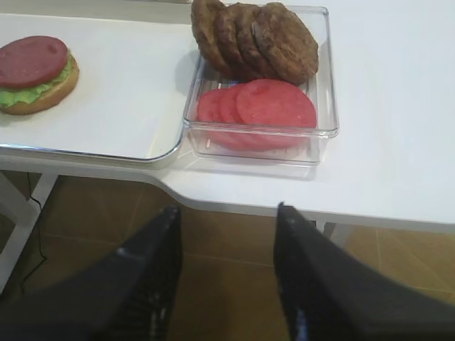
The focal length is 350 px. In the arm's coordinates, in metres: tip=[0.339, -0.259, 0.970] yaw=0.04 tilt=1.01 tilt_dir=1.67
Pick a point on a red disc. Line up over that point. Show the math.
Red disc: pixel (32, 60)
Where the gripper would land: (246, 322)
Offset right in the image ~ -0.221 m
Offset up in the image ~ 0.256 m
Image right, in the arm's axes = (cos(yaw), sin(yaw)) = (cos(0.04), sin(0.04)) = (0.999, 0.040)
Image up, in the arm's axes = (-sin(yaw), cos(yaw)) = (-0.040, 0.999)
Move = offset right * image right + offset up * image up = -0.221 * (0.999, 0.040) + 0.256 * (-0.040, 0.999) = (-0.231, 0.247) m
New position = tip + move = (0.339, -0.259) + (-0.231, 0.247) = (0.108, -0.012) m
Distance to move = sqrt((-0.231)**2 + 0.247**2) = 0.338 m
Lined up already (within 0.02 m)? 0.338 >= 0.02, so no
